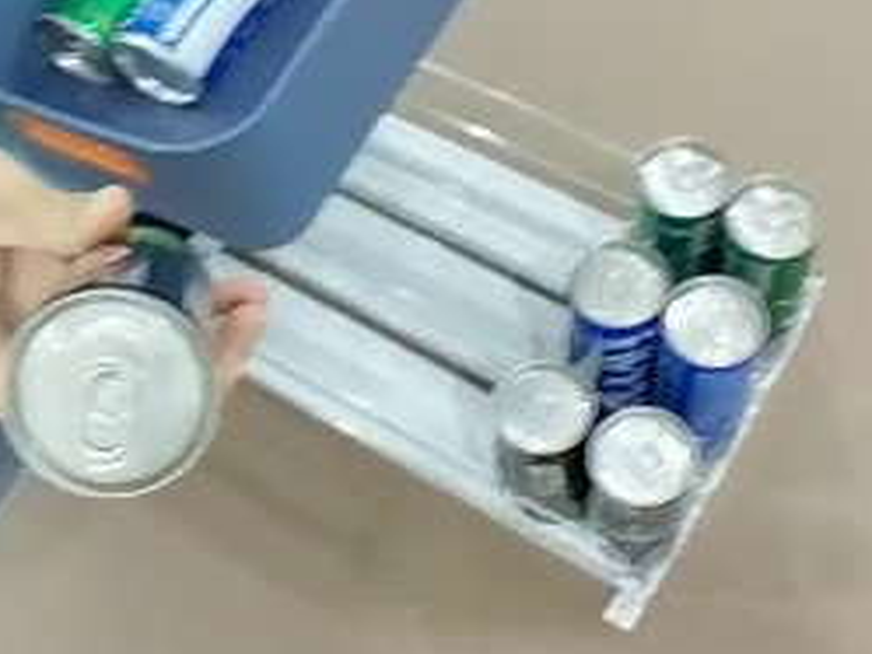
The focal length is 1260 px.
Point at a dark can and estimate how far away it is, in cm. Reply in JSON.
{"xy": [544, 400], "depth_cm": 62.4}
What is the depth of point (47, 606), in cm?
75.5
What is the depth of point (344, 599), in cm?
72.7
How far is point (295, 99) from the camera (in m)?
0.523
